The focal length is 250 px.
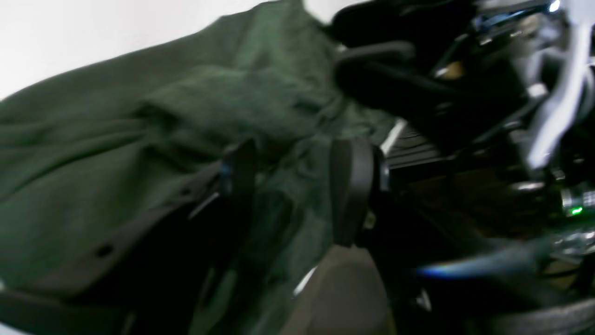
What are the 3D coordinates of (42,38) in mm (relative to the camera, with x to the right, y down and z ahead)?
(-135, -68, 128)

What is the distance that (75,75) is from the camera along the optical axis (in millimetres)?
136

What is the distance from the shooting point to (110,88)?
0.479 ft

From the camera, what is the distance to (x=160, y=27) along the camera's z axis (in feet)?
0.571

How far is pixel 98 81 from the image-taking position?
14.3 centimetres

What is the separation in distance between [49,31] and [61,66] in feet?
0.064

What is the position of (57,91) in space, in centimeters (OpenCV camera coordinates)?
(-12.8, -4.1, 13.0)

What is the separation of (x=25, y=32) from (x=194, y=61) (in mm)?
88

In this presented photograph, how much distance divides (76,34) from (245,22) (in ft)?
0.419

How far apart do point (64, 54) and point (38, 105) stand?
0.106 feet

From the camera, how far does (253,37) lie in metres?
0.226

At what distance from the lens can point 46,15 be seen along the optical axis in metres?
0.131

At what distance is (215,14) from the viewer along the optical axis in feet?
0.688

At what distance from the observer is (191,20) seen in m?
0.193

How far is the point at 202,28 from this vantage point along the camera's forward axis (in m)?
0.198

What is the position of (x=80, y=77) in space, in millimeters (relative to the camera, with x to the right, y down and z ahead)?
(-123, -51, 137)

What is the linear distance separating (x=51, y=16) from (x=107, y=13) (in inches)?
1.13

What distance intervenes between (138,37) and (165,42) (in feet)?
0.054
